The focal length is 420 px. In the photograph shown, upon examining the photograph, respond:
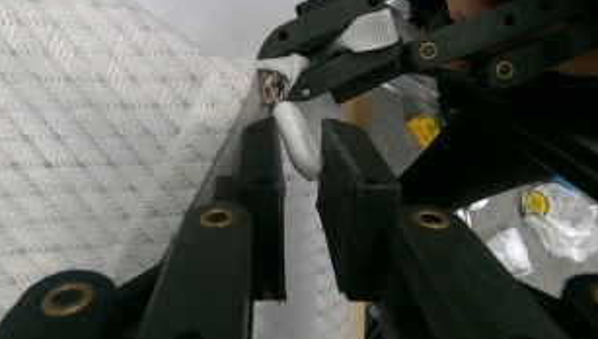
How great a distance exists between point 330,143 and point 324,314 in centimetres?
8.1

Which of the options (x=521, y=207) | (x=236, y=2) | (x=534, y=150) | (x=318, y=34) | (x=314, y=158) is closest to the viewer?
(x=314, y=158)

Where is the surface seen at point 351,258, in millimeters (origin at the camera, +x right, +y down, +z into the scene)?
(10, 17, 80)

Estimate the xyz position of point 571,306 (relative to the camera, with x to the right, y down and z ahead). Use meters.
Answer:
(0.038, 0.019, 0.061)

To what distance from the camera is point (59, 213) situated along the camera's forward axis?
4.62 inches

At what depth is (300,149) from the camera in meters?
0.10

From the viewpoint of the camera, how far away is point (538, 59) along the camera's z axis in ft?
0.47

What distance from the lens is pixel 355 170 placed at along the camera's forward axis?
0.08m

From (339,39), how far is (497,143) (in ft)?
0.66

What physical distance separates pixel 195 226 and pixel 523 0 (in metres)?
0.13

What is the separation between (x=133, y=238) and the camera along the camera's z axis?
0.13 meters

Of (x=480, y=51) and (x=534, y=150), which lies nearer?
(x=480, y=51)

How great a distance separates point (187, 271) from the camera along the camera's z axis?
60 mm

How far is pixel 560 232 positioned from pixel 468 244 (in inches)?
65.58

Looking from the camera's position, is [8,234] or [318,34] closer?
[8,234]

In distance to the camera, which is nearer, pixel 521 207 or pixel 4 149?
pixel 4 149

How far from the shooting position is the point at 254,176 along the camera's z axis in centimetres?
8.4

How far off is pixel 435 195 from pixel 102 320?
1.150 feet

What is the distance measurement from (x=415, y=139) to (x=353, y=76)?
125.3cm

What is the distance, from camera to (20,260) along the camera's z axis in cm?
10.8

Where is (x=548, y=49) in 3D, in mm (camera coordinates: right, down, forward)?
(80, -39, 141)

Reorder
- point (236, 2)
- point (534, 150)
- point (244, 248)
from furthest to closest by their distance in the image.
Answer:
point (534, 150) → point (236, 2) → point (244, 248)

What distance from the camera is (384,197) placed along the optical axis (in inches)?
3.02
